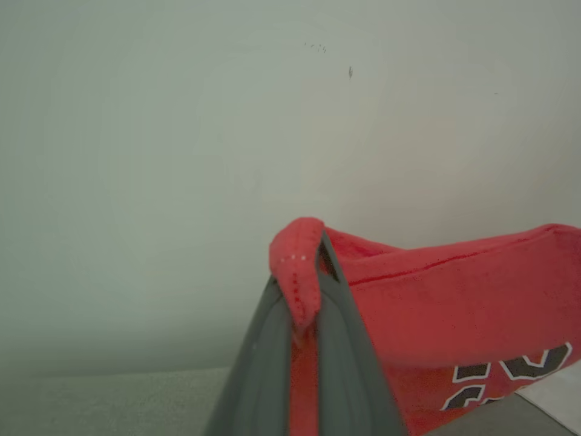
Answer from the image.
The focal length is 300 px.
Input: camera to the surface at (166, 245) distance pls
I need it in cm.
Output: 30.0 cm
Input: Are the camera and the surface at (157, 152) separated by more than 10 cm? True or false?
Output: true
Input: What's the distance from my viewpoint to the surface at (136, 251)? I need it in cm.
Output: 29.8 cm
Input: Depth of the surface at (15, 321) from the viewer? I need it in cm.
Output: 31.5 cm
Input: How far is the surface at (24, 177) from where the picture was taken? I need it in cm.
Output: 25.0 cm
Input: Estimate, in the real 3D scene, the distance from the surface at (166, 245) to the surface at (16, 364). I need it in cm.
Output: 25.0 cm
